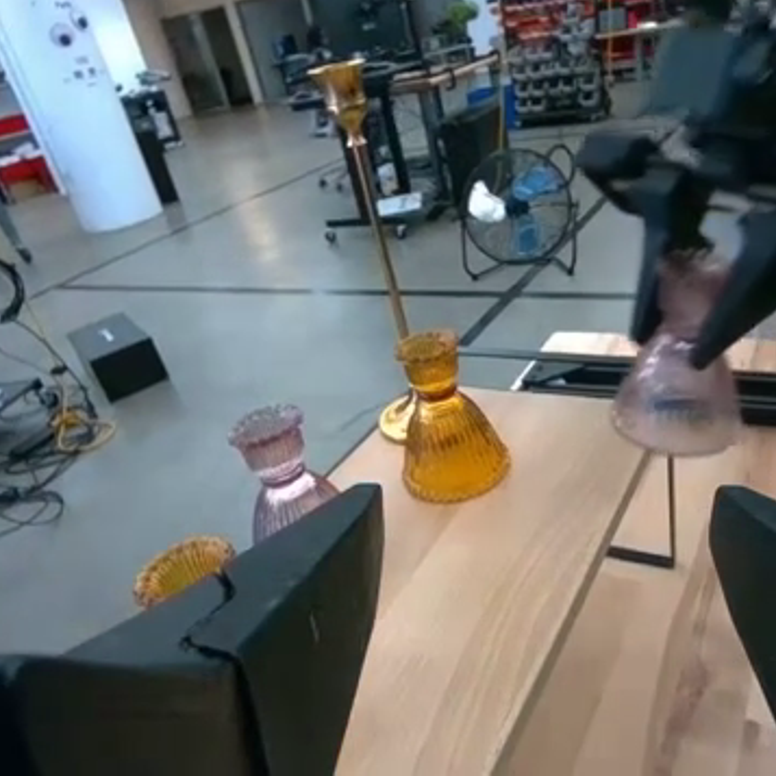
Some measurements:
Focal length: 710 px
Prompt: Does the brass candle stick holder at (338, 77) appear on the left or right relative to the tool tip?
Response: Left

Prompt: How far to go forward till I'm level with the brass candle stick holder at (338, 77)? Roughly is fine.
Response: Around 34 centimetres

